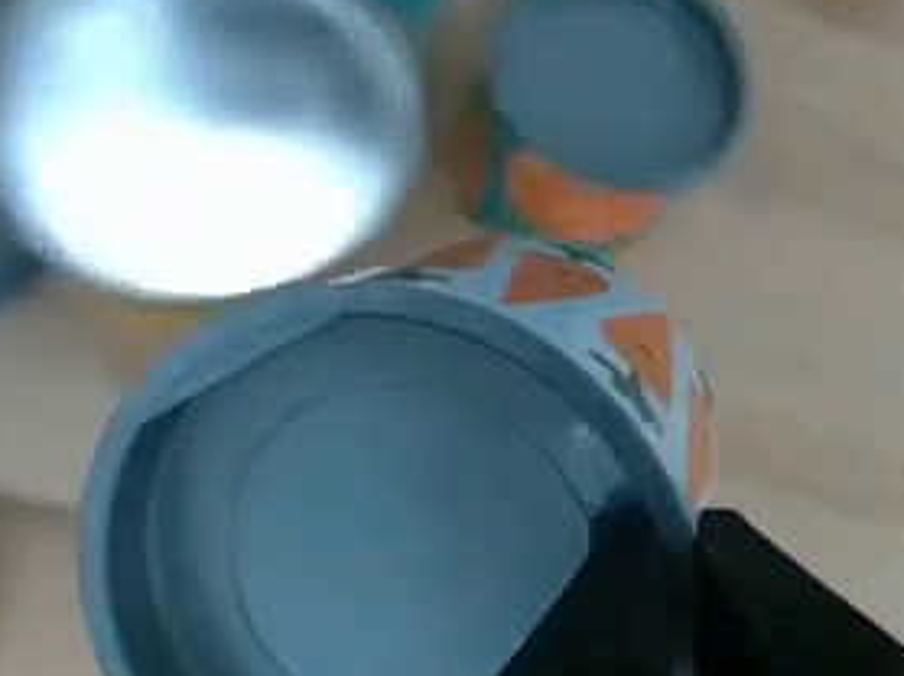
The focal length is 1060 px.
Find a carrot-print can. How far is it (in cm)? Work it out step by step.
Location: (616, 82)
Edge pixels: (489, 72), (739, 130)
Span in pixels = √((739 - 489)² + (130 - 72)²) = 257 px
Real span ≈ 6.0 cm
Depth = focal length × real span / span in pixels = 1060 × 6.0 / 257 = 24.7 cm
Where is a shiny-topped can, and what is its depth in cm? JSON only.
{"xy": [196, 102], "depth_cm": 17.4}
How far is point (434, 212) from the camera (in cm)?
28.2
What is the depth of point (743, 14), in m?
0.327
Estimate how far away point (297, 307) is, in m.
0.101
